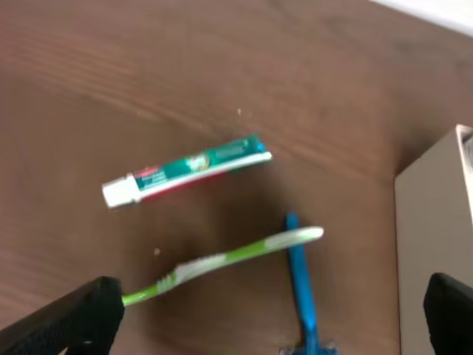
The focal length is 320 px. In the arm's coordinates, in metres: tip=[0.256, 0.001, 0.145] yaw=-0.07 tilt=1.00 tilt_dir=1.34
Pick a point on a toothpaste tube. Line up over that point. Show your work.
Toothpaste tube: pixel (244, 152)
Spot straight below the gripper: (211, 332)
Error right in the image ≈ 0.016 m
Error up in the image ≈ 0.147 m
Image right, in the arm's axes = (cos(yaw), sin(yaw)) = (cos(-0.07), sin(-0.07)) = (0.998, -0.070)
Image up, in the arm's axes = (-sin(yaw), cos(yaw)) = (0.070, 0.998)
Move = error right × image right + error up × image up = 0.016 × (0.998, -0.070) + 0.147 × (0.070, 0.998) = (0.026, 0.146) m
New position = tip + move = (0.256, 0.001) + (0.026, 0.146) = (0.282, 0.147) m
Length of the move = √(0.026² + 0.146²) = 0.148 m
Lined up before moving (within 0.02 m)? 0.148 ≥ 0.02, so no
